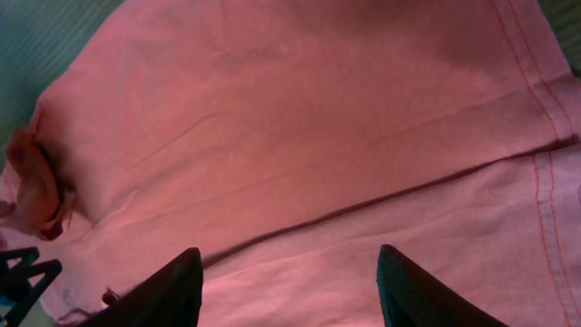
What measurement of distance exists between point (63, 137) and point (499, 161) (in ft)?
1.35

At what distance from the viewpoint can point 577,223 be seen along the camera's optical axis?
164 millimetres

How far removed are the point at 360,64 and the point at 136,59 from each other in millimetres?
195

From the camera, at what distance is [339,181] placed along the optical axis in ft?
0.70

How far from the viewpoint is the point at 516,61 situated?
155 mm

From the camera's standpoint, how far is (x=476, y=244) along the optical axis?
18.8cm

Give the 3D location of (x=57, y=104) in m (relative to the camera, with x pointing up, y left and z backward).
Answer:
(0.063, 0.252, -0.319)

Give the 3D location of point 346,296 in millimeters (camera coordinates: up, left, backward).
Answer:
(-109, -47, -237)

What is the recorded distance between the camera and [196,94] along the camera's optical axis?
242 mm

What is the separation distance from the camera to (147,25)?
0.798 feet

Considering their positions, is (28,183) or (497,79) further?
(28,183)

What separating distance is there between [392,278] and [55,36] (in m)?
0.37

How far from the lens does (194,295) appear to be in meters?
0.09

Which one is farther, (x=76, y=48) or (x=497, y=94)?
(x=76, y=48)

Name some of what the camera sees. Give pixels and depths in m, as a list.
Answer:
- shirt (300,119): 0.212 m

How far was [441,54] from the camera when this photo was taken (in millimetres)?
167

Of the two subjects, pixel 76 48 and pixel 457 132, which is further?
pixel 76 48

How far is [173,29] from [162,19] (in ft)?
0.04
